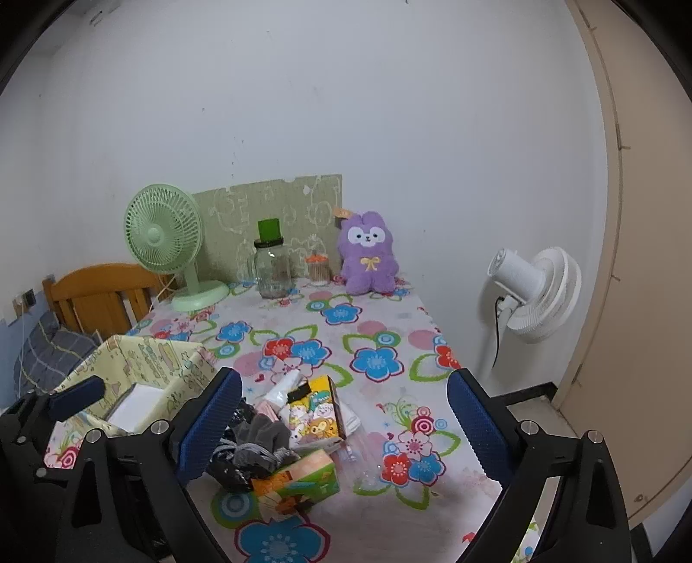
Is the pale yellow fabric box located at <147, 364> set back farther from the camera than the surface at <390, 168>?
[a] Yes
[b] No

b

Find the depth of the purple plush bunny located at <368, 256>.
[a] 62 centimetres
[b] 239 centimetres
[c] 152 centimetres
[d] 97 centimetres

a

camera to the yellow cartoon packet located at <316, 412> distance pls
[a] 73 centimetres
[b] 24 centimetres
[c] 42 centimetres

b

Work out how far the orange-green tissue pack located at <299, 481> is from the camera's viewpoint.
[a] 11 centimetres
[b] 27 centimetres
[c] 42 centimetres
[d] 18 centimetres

d

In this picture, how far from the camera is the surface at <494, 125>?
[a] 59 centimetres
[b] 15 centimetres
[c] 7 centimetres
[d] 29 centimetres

a

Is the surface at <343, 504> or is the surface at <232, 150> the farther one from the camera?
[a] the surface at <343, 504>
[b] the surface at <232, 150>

b

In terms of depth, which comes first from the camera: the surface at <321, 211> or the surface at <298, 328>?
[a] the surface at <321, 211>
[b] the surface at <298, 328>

b

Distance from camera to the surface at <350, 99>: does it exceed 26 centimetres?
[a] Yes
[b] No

a

